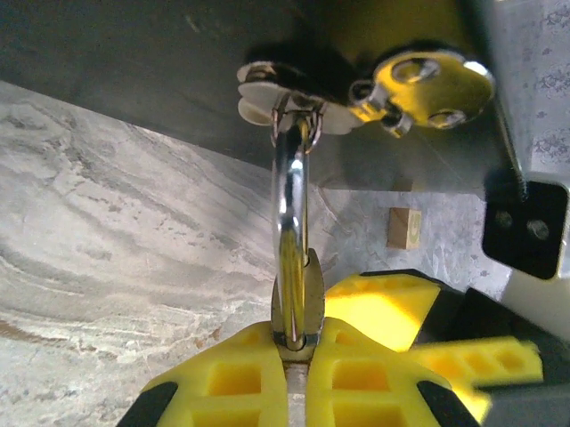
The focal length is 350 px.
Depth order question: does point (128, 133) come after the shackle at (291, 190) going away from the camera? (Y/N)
Y

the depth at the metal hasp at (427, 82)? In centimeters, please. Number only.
5.2

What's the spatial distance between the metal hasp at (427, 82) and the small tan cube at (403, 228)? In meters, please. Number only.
0.208

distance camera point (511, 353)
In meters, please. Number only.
0.117

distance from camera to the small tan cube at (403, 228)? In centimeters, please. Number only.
24.9

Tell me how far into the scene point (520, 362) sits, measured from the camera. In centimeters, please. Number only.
11.3

